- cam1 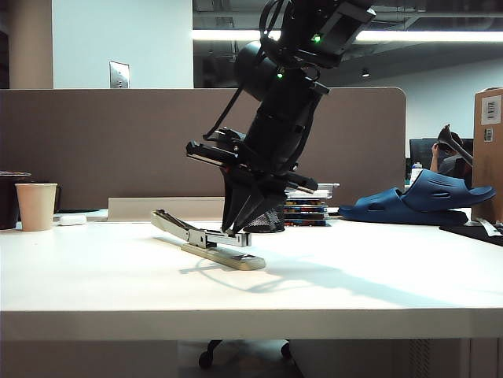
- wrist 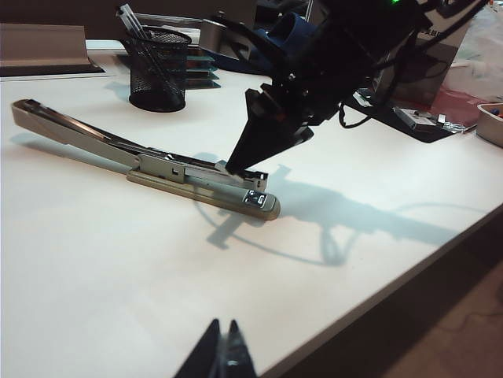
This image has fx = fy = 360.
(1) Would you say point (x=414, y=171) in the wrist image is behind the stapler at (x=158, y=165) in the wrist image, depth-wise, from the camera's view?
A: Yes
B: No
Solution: A
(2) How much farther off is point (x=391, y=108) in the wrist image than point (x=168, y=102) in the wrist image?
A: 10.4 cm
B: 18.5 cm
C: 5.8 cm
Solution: B
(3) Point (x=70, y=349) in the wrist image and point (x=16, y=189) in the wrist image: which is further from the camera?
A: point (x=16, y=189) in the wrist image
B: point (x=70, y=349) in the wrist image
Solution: A
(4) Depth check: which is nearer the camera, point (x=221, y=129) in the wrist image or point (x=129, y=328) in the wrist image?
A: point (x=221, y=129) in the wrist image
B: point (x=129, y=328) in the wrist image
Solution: B
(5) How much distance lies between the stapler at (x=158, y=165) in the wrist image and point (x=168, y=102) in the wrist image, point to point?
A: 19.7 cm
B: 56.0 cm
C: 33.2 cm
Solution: A
